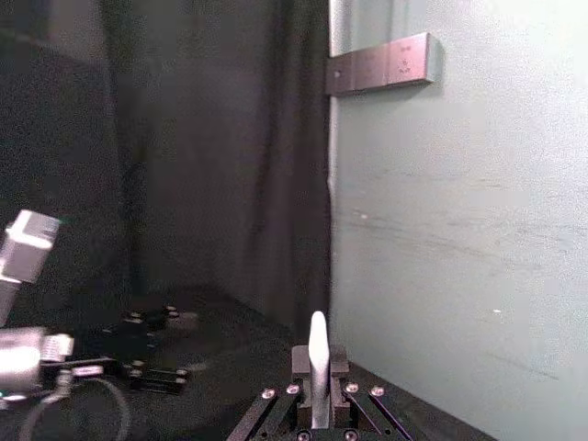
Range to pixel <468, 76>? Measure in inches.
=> 25.6 in
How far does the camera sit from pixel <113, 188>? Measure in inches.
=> 27.4 in
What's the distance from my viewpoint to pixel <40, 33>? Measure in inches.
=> 23.3 in
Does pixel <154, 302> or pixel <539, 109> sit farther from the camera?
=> pixel <154, 302>
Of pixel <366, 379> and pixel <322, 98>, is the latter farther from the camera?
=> yes
